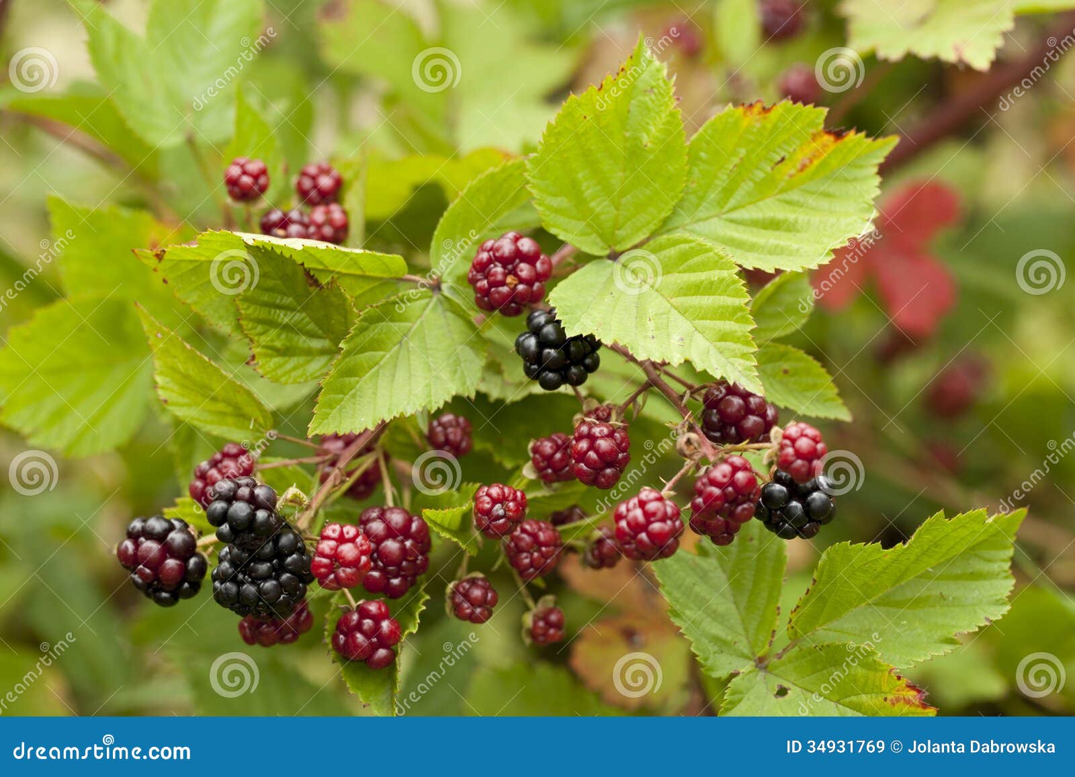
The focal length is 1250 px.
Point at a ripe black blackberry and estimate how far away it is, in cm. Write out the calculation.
Location: (263, 576)
Endpoints: (213, 598), (310, 558)
Size in pixels = sqrt((310 - 213)^2 + (598 - 558)^2) = 105 px
True size ≈ 2.0 cm
Distance from the camera = focal length * true size / size in pixels = 1250 * 2.0 / 105 = 23.8 cm
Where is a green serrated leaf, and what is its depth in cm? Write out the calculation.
Location: (777, 185)
Endpoints: (685, 191), (879, 180)
Size in pixels = sqrt((879 - 685)^2 + (191 - 180)^2) = 194 px
True size ≈ 4.1 cm
Distance from the camera = focal length * true size / size in pixels = 1250 * 4.1 / 194 = 26.4 cm
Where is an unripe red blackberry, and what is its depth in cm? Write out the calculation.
Location: (723, 499)
Endpoints: (707, 536), (742, 456)
Size in pixels = sqrt((742 - 707)^2 + (536 - 456)^2) = 87 px
True size ≈ 1.7 cm
Distance from the camera = focal length * true size / size in pixels = 1250 * 1.7 / 87 = 24.4 cm
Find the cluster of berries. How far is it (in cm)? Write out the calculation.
Location: (306, 193)
Endpoints: (224, 173), (349, 223)
Size in pixels = sqrt((349 - 224)^2 + (223 - 173)^2) = 135 px
True size ≈ 3.1 cm
Distance from the camera = focal length * true size / size in pixels = 1250 * 3.1 / 135 = 28.7 cm
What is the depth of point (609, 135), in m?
0.259
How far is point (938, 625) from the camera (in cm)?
26.6
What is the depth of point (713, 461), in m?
0.243
